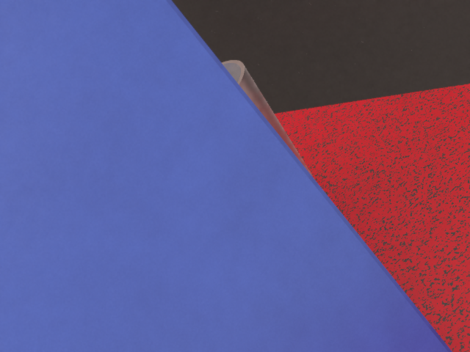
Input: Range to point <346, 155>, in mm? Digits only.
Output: 692
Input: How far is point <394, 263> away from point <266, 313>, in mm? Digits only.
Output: 183
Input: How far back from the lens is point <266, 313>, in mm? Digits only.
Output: 403
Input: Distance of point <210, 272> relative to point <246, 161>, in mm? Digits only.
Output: 49
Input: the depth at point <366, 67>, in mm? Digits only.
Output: 1168
